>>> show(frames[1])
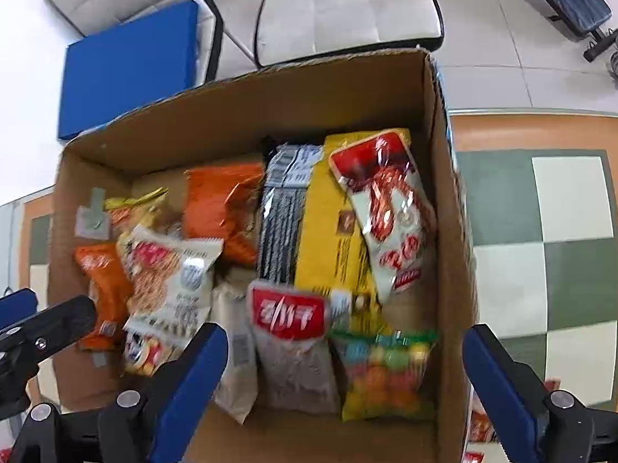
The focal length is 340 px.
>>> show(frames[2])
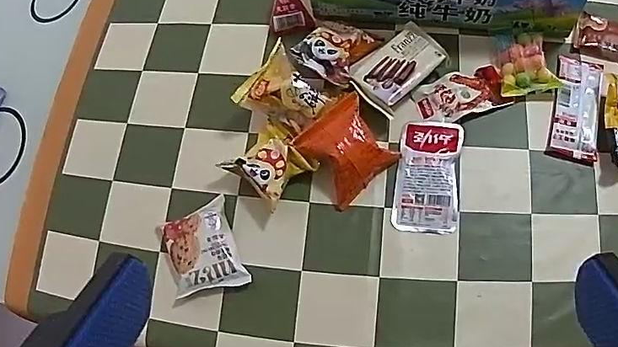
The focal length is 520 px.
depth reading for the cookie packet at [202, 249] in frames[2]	49.2 cm
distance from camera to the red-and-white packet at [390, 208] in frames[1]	22.2 cm
